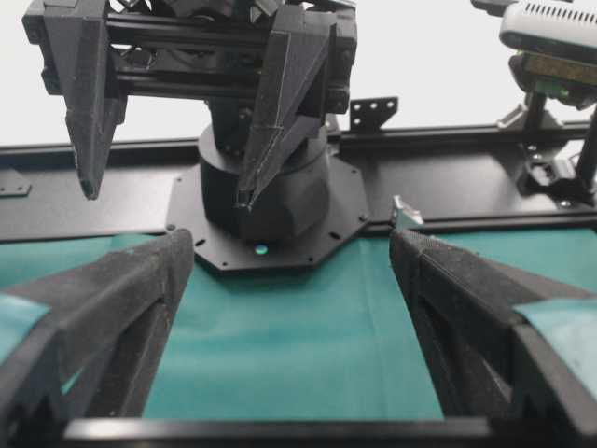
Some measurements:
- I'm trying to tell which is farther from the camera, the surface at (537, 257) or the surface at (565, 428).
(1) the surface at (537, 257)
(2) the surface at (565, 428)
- (1)
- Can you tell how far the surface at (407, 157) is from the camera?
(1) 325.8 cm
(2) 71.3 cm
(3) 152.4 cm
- (2)
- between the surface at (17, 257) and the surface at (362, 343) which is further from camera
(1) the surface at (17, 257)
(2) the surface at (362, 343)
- (1)
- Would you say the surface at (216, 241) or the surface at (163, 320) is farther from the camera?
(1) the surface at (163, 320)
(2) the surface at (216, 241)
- (2)
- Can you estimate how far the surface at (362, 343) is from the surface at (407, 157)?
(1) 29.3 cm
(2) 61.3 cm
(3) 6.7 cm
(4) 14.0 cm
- (1)
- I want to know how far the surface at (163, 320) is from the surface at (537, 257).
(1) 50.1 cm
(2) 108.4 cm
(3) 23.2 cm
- (1)
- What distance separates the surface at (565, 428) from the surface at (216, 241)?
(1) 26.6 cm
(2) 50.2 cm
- (2)
